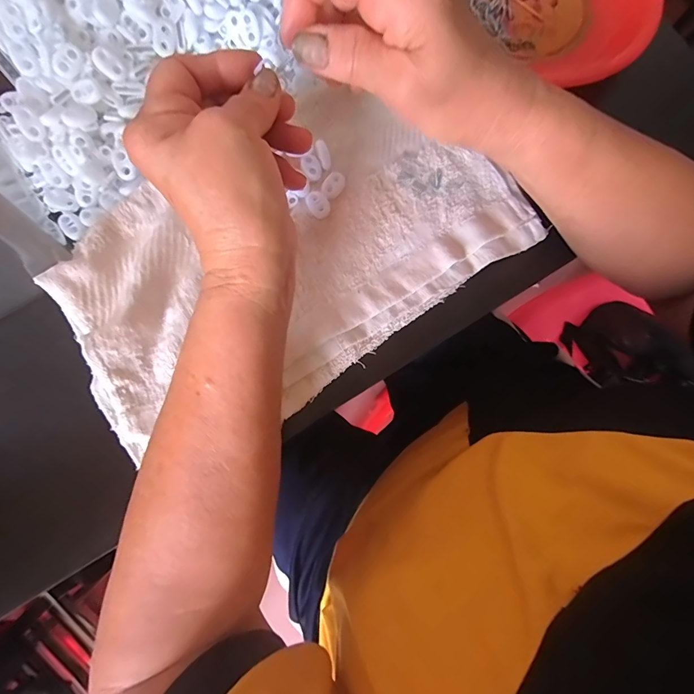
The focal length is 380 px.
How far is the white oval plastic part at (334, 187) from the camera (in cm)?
29.0
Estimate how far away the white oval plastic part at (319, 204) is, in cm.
28.7
